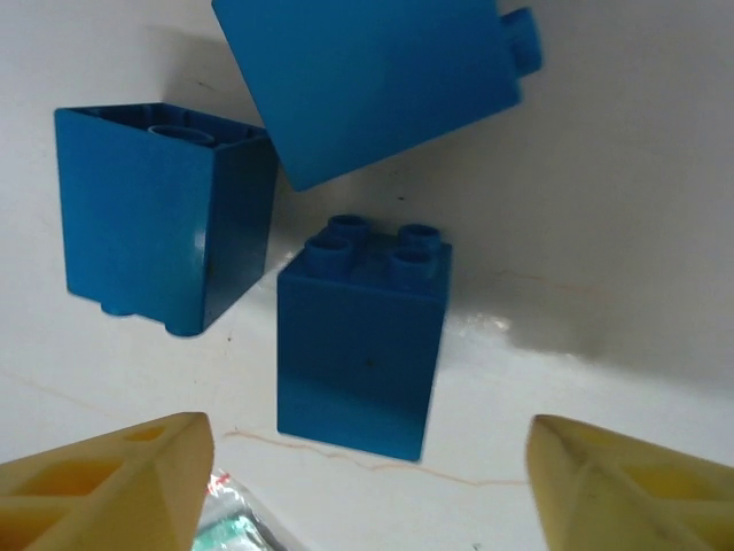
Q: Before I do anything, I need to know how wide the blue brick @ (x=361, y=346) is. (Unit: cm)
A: 3.1 cm.
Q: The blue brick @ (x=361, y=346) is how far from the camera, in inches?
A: 3.4 in.
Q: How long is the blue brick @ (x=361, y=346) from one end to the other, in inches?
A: 2.0 in.
